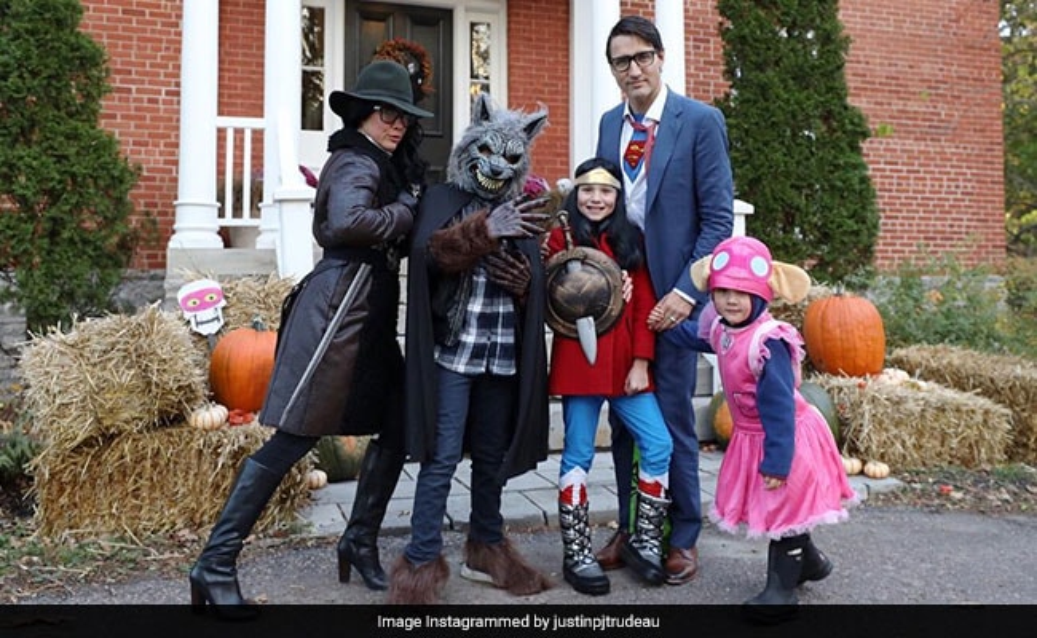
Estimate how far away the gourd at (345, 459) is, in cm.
434.0
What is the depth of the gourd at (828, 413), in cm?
494.9
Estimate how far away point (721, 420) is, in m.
5.195
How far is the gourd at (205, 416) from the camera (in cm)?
382.8
